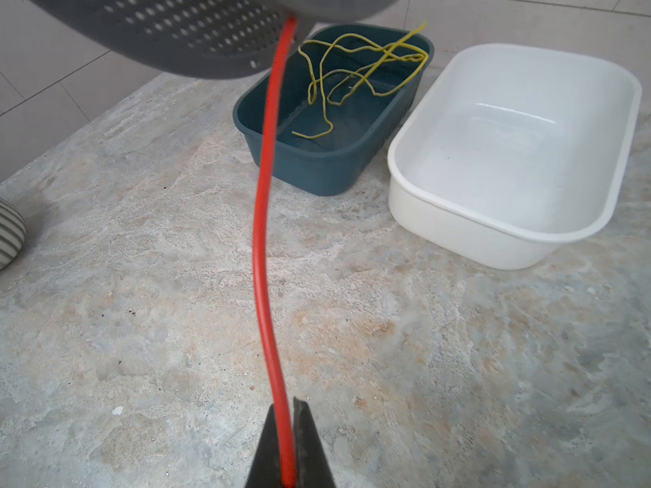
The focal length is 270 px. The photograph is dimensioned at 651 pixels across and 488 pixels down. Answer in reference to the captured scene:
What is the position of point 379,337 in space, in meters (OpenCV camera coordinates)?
(0.044, 0.076, 0.239)

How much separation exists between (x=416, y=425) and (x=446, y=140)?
298mm

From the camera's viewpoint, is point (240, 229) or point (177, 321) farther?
point (240, 229)

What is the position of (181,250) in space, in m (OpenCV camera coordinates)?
(-0.163, 0.007, 0.289)

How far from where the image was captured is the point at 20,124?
1.318 ft

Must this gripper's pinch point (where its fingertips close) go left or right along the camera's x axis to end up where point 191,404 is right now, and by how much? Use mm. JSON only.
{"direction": "left", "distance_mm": 98}

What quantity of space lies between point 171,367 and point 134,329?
0.058m

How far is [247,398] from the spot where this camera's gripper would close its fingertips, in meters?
0.145

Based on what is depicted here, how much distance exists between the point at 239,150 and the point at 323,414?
319mm

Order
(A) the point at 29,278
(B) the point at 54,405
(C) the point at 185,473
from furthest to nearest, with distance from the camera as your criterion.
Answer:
(A) the point at 29,278, (B) the point at 54,405, (C) the point at 185,473

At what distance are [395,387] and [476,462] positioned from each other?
65mm

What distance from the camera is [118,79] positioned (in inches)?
19.70

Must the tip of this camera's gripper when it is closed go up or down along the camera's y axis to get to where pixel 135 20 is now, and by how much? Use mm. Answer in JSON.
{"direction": "up", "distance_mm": 129}

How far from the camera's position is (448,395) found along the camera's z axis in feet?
0.708

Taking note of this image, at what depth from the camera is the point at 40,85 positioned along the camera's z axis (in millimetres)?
409

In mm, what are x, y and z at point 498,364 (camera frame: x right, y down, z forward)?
(133, 89, 228)

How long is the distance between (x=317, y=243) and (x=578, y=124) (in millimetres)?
307

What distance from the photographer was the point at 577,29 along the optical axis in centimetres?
39.4

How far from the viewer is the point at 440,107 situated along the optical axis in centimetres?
35.2

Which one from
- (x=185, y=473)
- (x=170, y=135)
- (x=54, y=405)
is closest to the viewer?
(x=185, y=473)

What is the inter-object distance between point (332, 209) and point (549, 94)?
0.892 feet

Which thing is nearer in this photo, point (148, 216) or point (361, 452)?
point (361, 452)

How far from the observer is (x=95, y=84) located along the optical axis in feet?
1.546

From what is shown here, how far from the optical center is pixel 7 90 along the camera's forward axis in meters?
0.378

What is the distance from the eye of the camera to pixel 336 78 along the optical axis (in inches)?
17.06

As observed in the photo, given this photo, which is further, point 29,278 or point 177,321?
point 29,278

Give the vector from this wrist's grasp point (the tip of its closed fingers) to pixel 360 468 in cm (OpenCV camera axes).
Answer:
(3.8, 9.2, 9.9)
